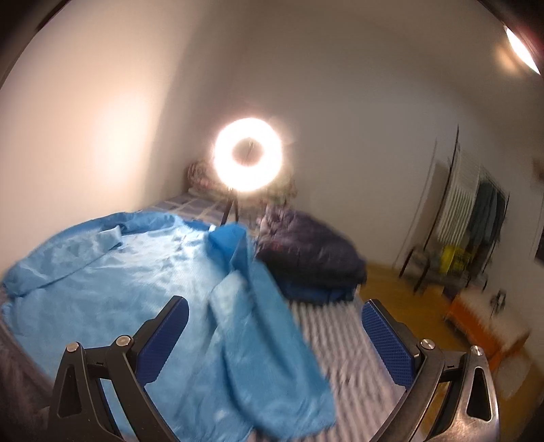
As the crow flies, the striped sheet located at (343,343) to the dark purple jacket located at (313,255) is 0.24 meters.
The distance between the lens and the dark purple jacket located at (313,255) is 0.54 meters.
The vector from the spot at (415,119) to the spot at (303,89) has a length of 1.17 meters.
